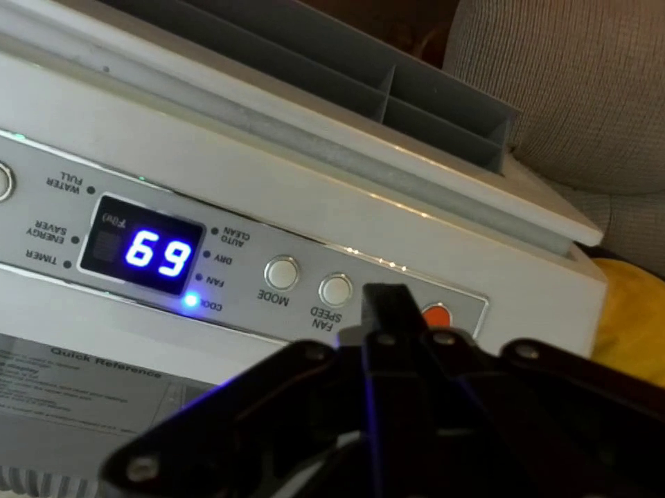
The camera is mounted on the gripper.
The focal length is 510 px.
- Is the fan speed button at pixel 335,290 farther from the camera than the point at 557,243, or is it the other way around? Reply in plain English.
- Farther: the point at 557,243
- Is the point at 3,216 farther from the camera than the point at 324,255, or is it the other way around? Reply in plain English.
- Farther: the point at 324,255
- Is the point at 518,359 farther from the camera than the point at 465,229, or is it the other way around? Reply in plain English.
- Farther: the point at 465,229
